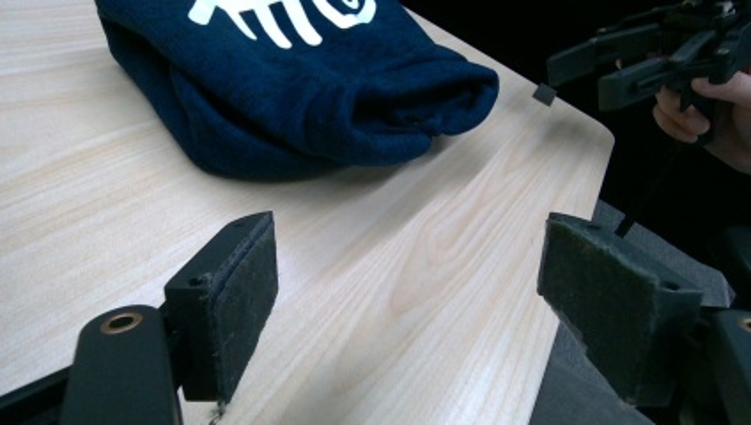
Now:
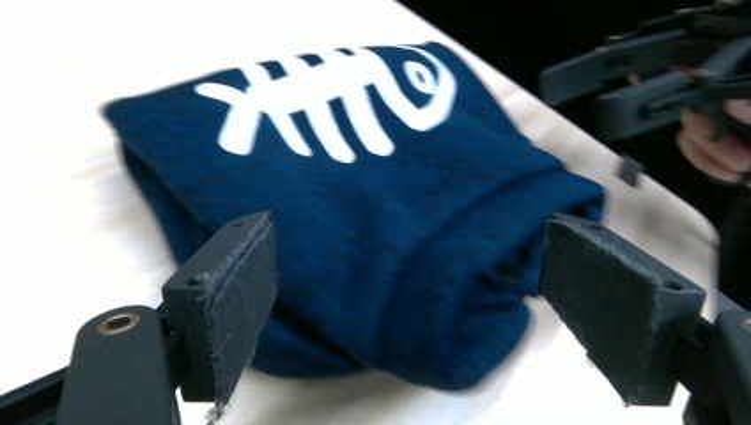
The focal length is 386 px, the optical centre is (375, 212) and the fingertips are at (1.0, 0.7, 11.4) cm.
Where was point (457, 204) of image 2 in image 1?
[371, 69]
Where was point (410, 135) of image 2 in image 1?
[336, 31]
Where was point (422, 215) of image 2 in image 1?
[343, 74]
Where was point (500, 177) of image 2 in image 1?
[406, 56]
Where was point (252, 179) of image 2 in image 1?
[212, 37]
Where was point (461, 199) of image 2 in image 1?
[374, 67]
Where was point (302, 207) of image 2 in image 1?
[249, 58]
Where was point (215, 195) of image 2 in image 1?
[184, 42]
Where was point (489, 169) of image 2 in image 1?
[398, 51]
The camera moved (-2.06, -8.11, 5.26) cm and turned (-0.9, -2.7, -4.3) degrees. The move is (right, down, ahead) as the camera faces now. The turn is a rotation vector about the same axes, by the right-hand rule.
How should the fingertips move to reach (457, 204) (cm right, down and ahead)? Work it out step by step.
Match in image 1: (371, 69)
Lens distortion: small
With the camera's turn undone = (371, 69) rotated by (0.9, 2.7, 4.3) degrees = (400, 63)
Shift in y = 63 - 204 = -141 px
Pixels from centre = 63 - 212 = -149 px
Depth = (focal length * move down - pixels from centre * move ahead) / shift = (386 * (-8.11) - (-149) * 5.26) / (-141) = (-3130.46 - (-783.74)) / (-141) = -2346.72 / (-141) = 16.6 cm
Right of the camera = (x - centre x) * depth / focal length = (457 - 375) * 16.6 / 386 = 3.5 cm
Down from the camera = (y - centre y) * depth / focal length = (204 - 212) * 16.6 / 386 = -0.3 cm
From the fingertips = (right, down, depth) - fingertips = (3.5, -0.3, 16.6) - (1.0, 0.7, 11.4) = (2.5, -1.0, 5.2) cm
Between the fingers? no
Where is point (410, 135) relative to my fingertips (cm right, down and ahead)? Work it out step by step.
Match in image 1: (336, 31)
Lens distortion: small
With the camera's turn undone = (336, 31) rotated by (0.9, 2.7, 4.3) degrees = (368, 22)
Shift in y = 22 - 135 = -113 px
Pixels from centre = 22 - 212 = -190 px
Depth = (focal length * move down - pixels from centre * move ahead) / shift = (386 * (-8.11) - (-190) * 5.26) / (-113) = (-3130.46 - (-999.4)) / (-113) = -2131.06 / (-113) = 18.9 cm
Right of the camera = (x - centre x) * depth / focal length = (410 - 375) * 18.9 / 386 = 1.7 cm
Down from the camera = (y - centre y) * depth / focal length = (135 - 212) * 18.9 / 386 = -3.8 cm
From the fingertips = (right, down, depth) - fingertips = (1.7, -3.8, 18.9) - (1.0, 0.7, 11.4) = (0.7, -4.5, 7.5) cm
Between the fingers? no
